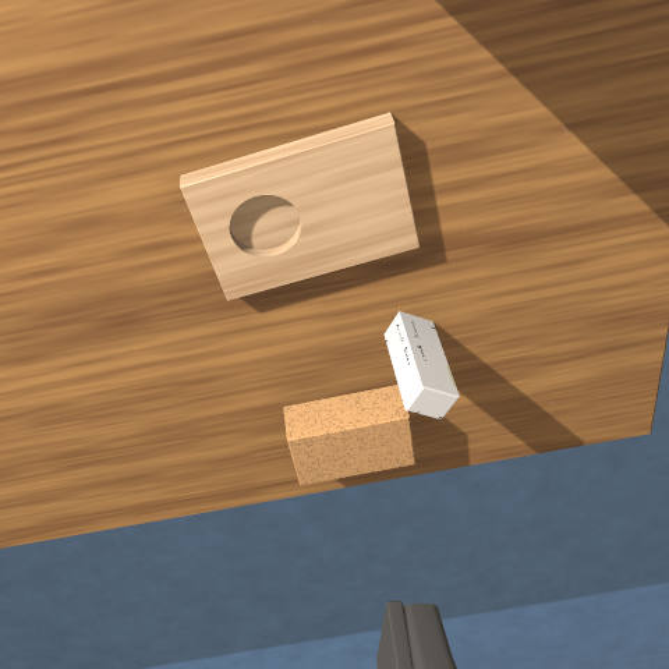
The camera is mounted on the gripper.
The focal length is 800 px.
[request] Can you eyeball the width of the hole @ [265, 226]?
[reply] 3 centimetres
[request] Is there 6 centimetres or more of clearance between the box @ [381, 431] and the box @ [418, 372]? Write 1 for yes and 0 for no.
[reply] 0
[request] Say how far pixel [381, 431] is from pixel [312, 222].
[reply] 14 centimetres
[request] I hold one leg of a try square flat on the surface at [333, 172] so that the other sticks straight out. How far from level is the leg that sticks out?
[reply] 90°
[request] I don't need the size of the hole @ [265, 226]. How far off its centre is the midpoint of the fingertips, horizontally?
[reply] 11 centimetres
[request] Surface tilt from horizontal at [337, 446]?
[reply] 0°
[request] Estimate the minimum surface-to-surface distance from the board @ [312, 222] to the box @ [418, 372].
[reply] 4 centimetres
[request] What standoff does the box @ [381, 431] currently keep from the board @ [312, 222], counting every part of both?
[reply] 9 centimetres
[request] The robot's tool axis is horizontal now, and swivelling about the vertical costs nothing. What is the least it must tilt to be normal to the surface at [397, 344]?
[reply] 0°
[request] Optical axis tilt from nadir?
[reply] 41°
